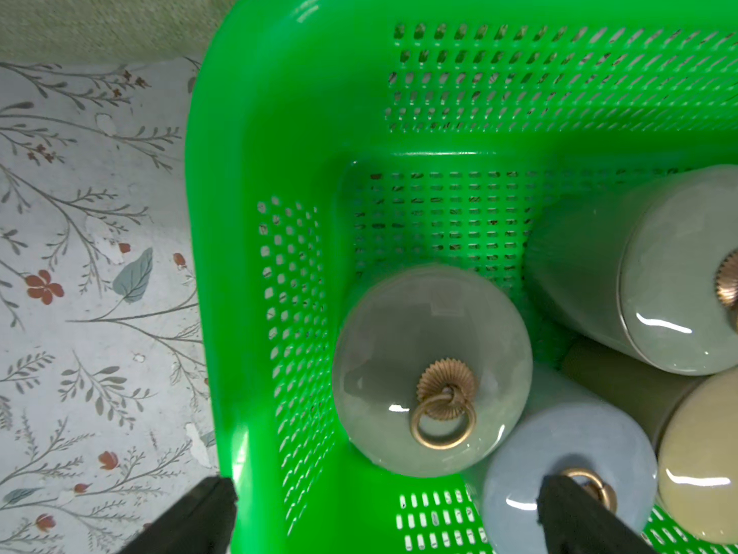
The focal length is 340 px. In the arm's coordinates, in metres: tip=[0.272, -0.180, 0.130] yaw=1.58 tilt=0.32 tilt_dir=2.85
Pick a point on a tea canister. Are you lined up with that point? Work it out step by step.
Tea canister: pixel (664, 265)
Spot straight below the gripper: (392, 436)
Gap right in the picture ≈ 0.102 m
Gap up in the picture ≈ 0.057 m
Picture right, in the arm's axes = (cos(yaw), sin(yaw)) = (cos(1.58), sin(1.58)) = (-0.009, 1.000)
Picture up, in the arm's axes = (-sin(yaw), cos(yaw)) = (-1.000, -0.009)
Move = gap right * picture right + gap up * picture up = 0.102 * (-0.009, 1.000) + 0.057 * (-1.000, -0.009) = (-0.058, 0.101) m
New position = tip + move = (0.272, -0.180) + (-0.058, 0.101) = (0.214, -0.079) m
Distance to move = sqrt((-0.058)^2 + 0.101^2) = 0.116 m
Lined up (within 0.02 m)? 0.116 >= 0.02, so no
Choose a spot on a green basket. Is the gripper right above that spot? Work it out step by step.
Green basket: pixel (390, 132)
Spot straight below the gripper: (392, 436)
Gap right in the picture ≈ 0.005 m
Gap up in the picture ≈ 0.117 m
Picture right, in the arm's axes = (cos(yaw), sin(yaw)) = (cos(1.58), sin(1.58)) = (-0.009, 1.000)
Picture up, in the arm's axes = (-sin(yaw), cos(yaw)) = (-1.000, -0.009)
Move = gap right * picture right + gap up * picture up = 0.005 * (-0.009, 1.000) + 0.117 * (-1.000, -0.009) = (-0.117, 0.004) m
New position = tip + move = (0.272, -0.180) + (-0.117, 0.004) = (0.155, -0.176) m
Distance to move = sqrt((-0.117)^2 + 0.004^2) = 0.117 m
Lined up (within 0.02 m)? 0.117 >= 0.02, so no
